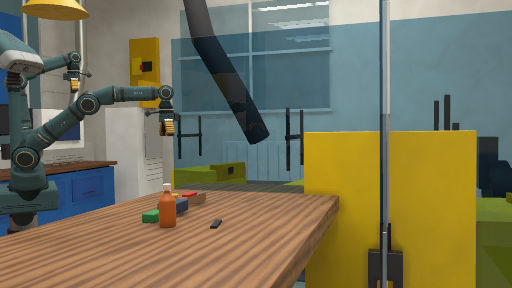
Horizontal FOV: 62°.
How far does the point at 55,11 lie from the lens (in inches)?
115.93

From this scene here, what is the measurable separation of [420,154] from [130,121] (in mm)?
4877

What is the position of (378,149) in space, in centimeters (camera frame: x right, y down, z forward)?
(67.1, 3.0, 233.9)

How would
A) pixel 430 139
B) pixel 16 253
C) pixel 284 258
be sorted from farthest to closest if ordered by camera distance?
pixel 430 139 → pixel 16 253 → pixel 284 258

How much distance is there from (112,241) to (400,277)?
5.032 feet

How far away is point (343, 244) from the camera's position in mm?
2418

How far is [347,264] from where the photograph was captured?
2.416 m

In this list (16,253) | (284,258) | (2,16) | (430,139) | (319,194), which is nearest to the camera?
(284,258)

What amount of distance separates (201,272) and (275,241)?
0.373m

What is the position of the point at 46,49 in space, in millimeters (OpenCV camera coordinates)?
(-3384, -1526, 6895)

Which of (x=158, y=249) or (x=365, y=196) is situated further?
(x=365, y=196)

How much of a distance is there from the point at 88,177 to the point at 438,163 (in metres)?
4.432

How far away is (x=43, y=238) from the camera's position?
1548 millimetres

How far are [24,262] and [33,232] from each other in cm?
40.8

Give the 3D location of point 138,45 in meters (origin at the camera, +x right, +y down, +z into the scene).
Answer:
(-2.103, -1.763, 7.639)

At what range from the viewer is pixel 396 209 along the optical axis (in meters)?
2.324

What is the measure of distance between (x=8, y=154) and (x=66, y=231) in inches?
146.00

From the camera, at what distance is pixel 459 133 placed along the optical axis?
2214 millimetres

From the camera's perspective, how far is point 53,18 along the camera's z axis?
3128mm

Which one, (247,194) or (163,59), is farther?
(163,59)

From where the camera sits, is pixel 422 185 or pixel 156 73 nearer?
pixel 422 185

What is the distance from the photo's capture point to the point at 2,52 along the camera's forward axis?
1.928 metres

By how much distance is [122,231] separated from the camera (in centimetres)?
163.8
